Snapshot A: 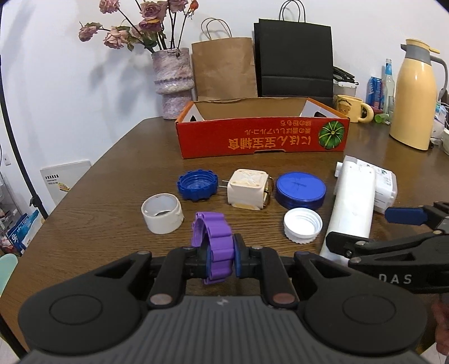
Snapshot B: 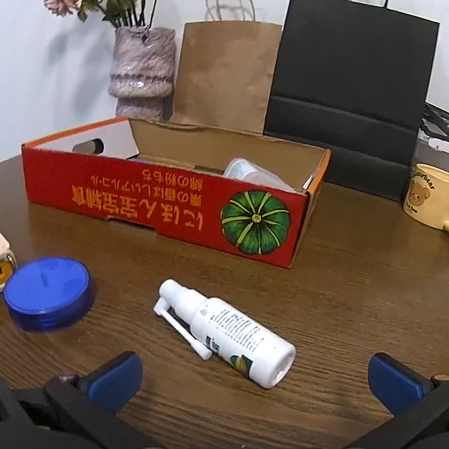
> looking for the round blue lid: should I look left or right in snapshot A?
right
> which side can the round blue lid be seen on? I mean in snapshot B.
left
